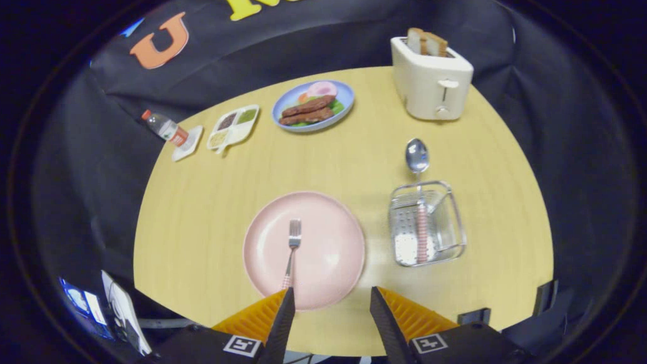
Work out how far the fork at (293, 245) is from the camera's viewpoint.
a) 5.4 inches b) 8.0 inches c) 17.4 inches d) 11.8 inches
d
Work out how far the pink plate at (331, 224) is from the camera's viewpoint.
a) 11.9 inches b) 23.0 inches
a
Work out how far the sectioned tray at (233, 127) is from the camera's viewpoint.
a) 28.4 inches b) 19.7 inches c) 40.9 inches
b
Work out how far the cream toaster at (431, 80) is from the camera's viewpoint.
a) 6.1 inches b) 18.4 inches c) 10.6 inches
c
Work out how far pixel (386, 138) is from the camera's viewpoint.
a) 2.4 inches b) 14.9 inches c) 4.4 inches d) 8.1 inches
b
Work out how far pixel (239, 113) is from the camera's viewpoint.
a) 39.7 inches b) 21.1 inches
b
